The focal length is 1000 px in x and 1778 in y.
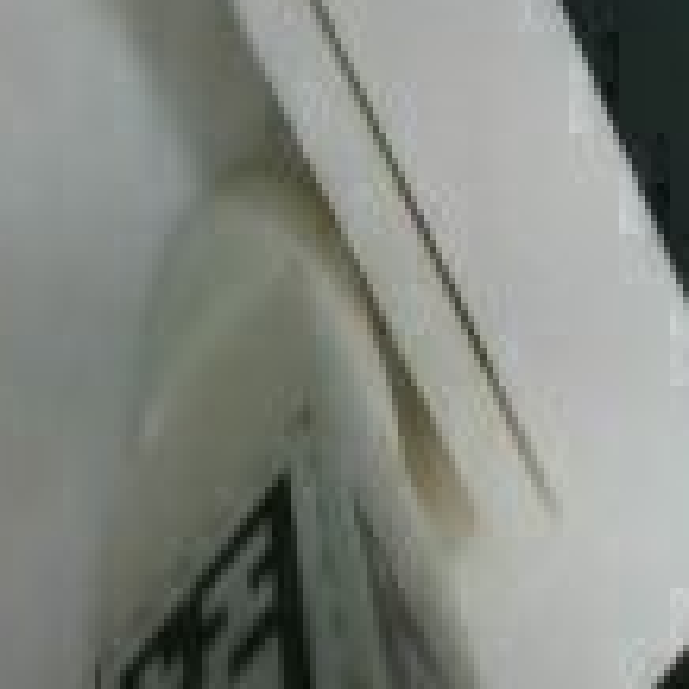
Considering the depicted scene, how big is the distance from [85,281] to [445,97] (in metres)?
0.056

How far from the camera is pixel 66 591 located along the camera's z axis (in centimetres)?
15.0

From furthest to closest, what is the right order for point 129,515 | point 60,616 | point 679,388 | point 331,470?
point 60,616, point 679,388, point 129,515, point 331,470

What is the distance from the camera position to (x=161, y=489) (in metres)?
0.106

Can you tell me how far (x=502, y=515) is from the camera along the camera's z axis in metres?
0.129

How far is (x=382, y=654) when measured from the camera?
0.244 ft

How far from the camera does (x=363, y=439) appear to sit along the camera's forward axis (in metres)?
0.101

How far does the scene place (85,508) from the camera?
5.82 inches

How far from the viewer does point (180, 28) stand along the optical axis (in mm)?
136

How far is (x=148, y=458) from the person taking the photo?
11.3 cm

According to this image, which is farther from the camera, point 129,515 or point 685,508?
point 685,508

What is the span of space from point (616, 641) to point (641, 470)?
0.044 feet

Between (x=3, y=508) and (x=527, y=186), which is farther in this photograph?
(x=3, y=508)

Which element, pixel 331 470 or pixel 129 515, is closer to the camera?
pixel 331 470

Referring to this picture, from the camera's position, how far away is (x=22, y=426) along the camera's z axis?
14.4cm

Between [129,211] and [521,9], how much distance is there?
5.7 centimetres

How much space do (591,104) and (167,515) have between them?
5.6 centimetres

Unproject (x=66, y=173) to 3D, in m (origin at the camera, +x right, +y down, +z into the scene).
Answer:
(-0.039, -0.014, 0.138)

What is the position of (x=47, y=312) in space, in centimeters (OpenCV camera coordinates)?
(-4.3, -0.3, 14.1)

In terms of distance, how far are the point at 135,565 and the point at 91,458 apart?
0.048m

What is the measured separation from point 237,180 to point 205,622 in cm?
5.9

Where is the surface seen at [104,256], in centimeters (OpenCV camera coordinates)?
(-3.5, -0.7, 14.1)

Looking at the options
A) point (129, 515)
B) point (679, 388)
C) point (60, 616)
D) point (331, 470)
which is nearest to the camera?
point (331, 470)
